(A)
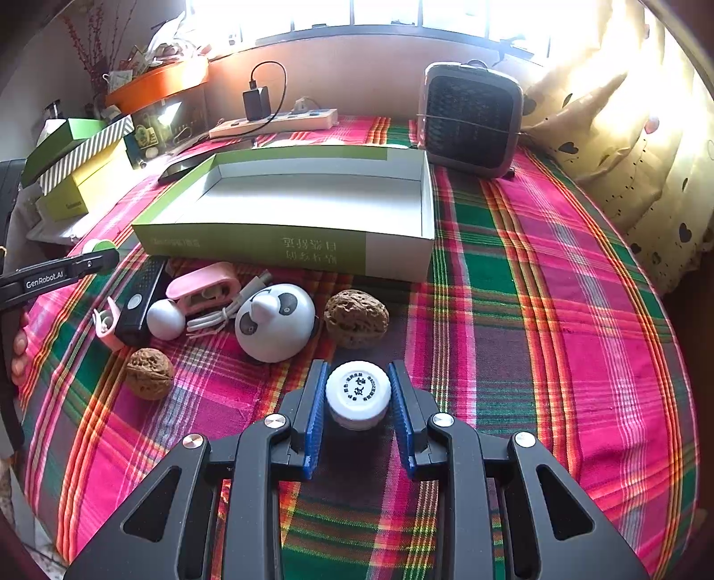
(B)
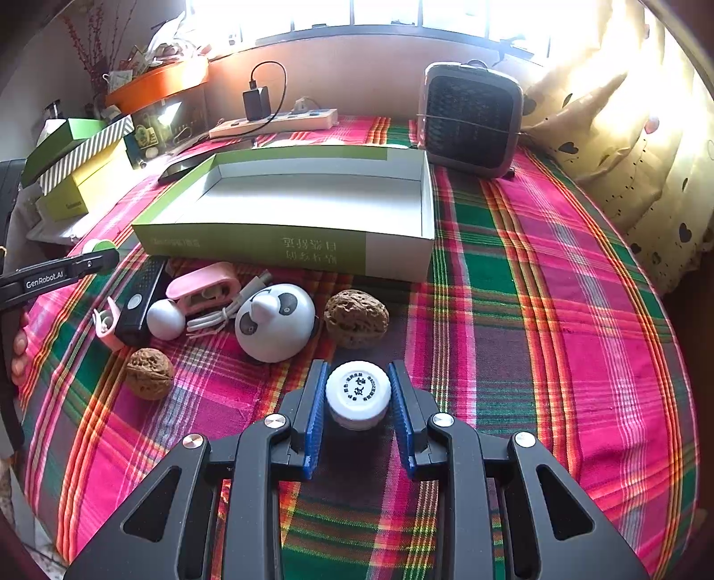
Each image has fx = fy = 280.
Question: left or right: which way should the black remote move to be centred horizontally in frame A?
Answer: right

